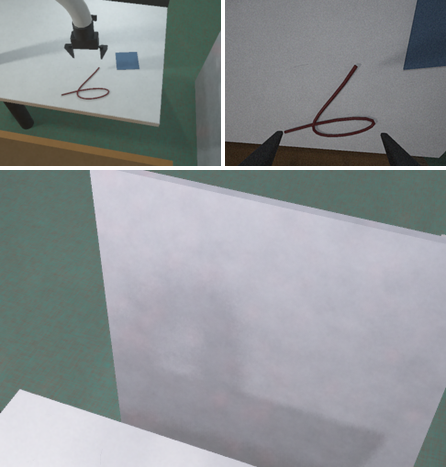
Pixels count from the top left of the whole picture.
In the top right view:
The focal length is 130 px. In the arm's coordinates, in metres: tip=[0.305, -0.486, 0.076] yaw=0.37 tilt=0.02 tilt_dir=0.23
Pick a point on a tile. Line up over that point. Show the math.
Tile: pixel (438, 29)
Going straight down, the gripper lands at: (331, 86)
Error right in the picture ≈ 0.151 m
Error up in the picture ≈ 0.096 m
Picture right, in the arm's axes = (cos(yaw), sin(yaw)) = (cos(0.37), sin(0.37)) = (0.932, 0.362)
Picture up, in the arm's axes = (-sin(yaw), cos(yaw)) = (-0.362, 0.932)
Move = error right × picture right + error up × picture up = 0.151 × (0.932, 0.362) + 0.096 × (-0.362, 0.932) = (0.106, 0.144) m
New position = tip + move = (0.305, -0.486) + (0.106, 0.144) = (0.411, -0.342) m
Distance to move = √(0.106² + 0.144²) = 0.179 m
Lined up already (within 0.02 m)? 0.179 ≥ 0.02, so no
